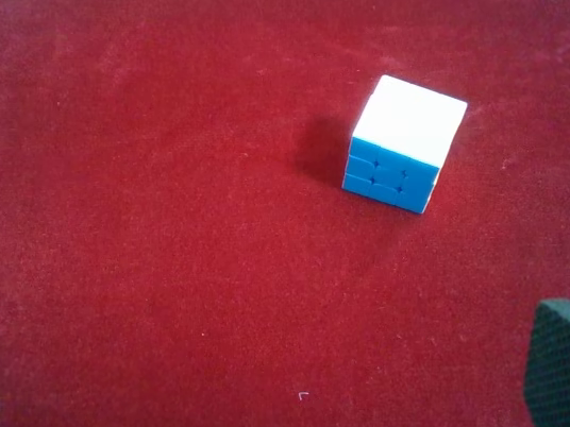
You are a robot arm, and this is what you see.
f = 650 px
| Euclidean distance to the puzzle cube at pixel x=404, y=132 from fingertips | 29.5 centimeters |
